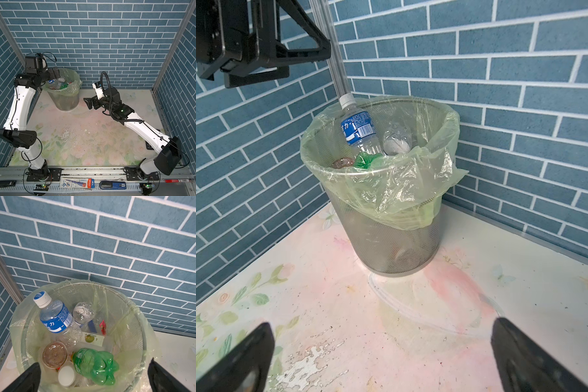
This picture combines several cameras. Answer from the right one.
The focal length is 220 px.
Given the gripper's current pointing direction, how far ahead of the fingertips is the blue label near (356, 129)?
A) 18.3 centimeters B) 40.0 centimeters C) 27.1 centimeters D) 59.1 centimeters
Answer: B) 40.0 centimeters
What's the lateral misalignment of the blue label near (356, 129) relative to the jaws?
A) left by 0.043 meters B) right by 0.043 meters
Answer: A) left by 0.043 meters
